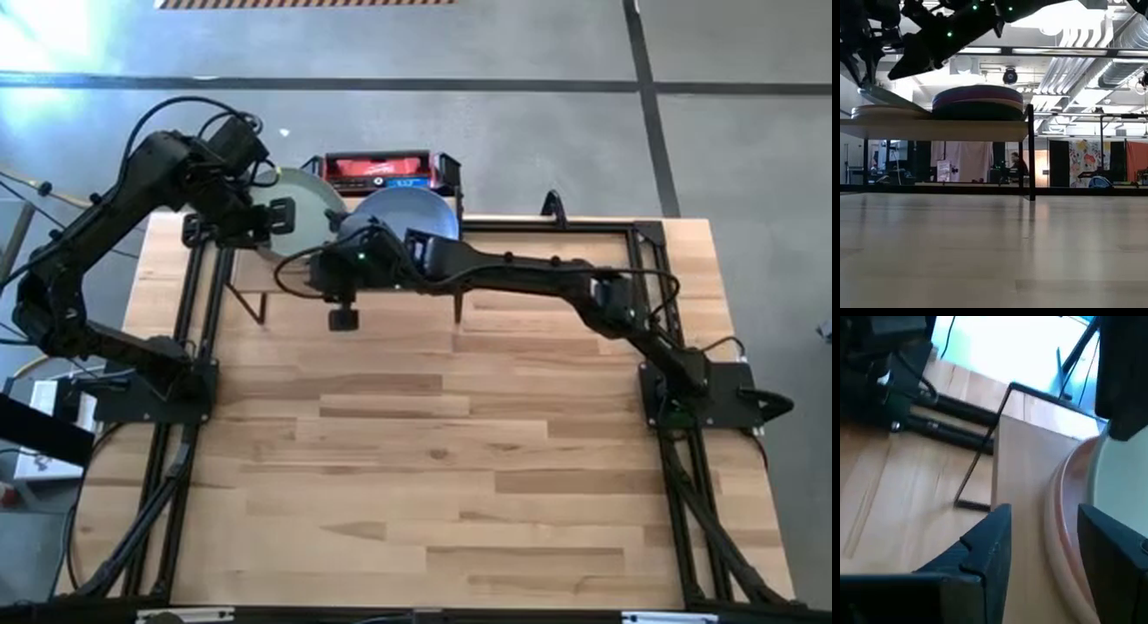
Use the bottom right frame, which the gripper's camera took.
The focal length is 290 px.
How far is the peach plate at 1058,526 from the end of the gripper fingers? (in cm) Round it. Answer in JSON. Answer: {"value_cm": 7}
